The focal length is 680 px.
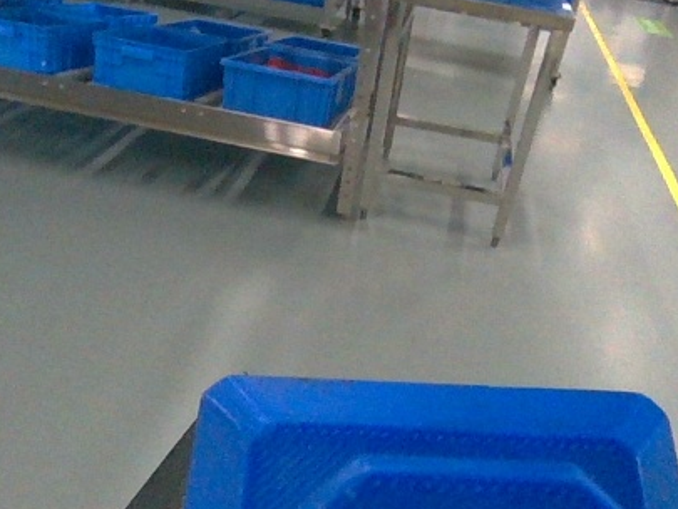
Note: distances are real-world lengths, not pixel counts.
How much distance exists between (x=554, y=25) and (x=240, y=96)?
949 millimetres

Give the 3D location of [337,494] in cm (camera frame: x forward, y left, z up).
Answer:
(6.0, 0.0, -2.2)

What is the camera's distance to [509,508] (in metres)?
0.062

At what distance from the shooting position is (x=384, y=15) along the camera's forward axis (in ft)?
6.592

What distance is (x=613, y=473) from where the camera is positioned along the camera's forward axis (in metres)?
0.065

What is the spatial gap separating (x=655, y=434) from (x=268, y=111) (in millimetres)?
2092

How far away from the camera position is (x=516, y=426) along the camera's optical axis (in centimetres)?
6.6

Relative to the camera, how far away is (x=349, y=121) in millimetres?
2208

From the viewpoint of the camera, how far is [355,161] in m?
2.254

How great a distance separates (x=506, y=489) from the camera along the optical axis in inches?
2.46

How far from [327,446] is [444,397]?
13 mm

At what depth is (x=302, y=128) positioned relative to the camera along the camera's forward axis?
2081 mm

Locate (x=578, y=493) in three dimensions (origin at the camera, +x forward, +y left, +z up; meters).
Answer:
(0.063, -0.023, -0.023)

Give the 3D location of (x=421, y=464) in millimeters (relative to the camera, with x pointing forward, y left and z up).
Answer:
(63, -8, -20)

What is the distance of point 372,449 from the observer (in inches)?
2.49
